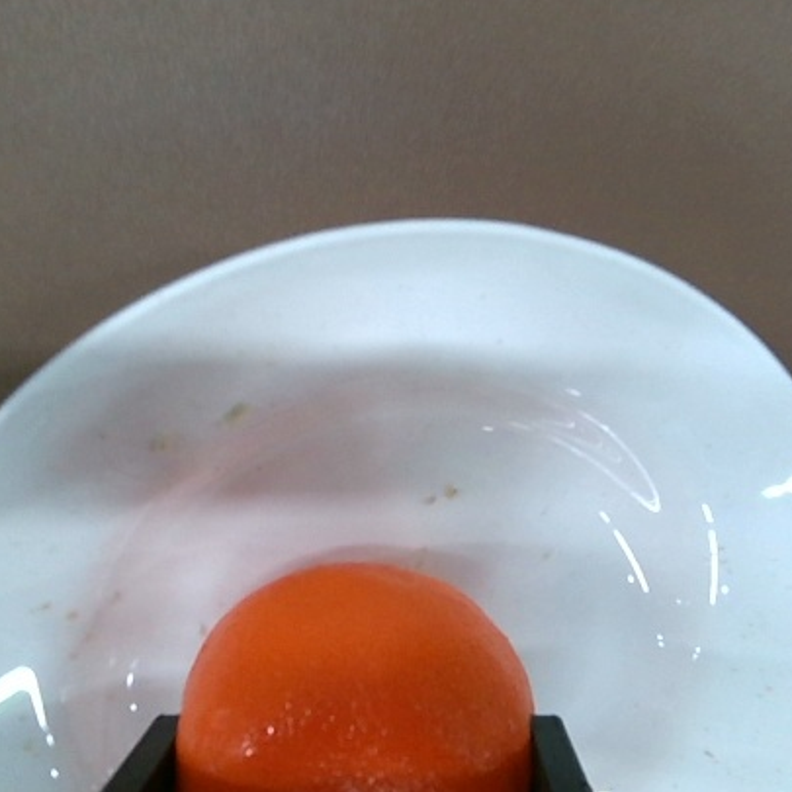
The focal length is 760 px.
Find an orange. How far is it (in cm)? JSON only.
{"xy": [352, 730], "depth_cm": 12.6}
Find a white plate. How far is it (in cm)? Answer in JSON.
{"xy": [509, 411], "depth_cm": 17.4}
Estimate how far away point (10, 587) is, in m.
0.15
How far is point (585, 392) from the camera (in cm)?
17.4
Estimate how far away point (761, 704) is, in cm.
20.2
